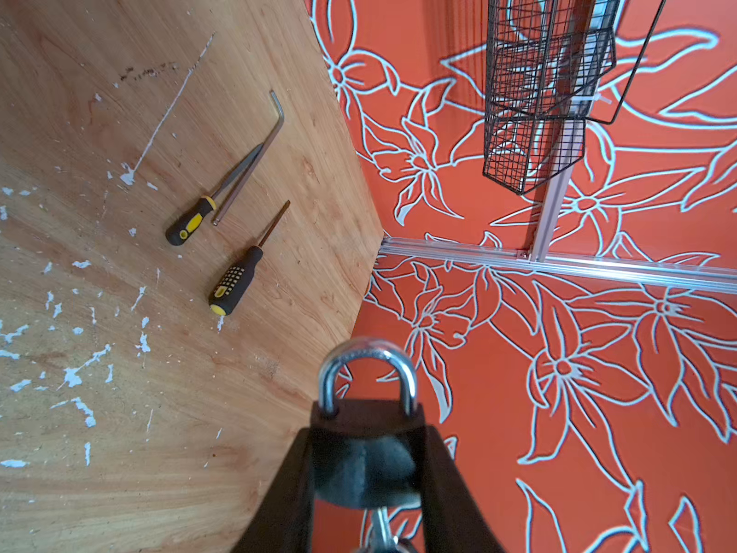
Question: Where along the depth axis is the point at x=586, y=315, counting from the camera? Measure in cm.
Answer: 69.6

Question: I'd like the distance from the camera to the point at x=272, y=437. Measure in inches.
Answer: 19.9

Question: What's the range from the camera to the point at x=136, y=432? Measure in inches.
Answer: 11.9

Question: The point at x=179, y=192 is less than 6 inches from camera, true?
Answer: No

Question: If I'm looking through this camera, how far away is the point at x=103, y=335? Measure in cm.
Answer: 26.6

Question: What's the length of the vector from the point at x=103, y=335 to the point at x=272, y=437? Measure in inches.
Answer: 12.5

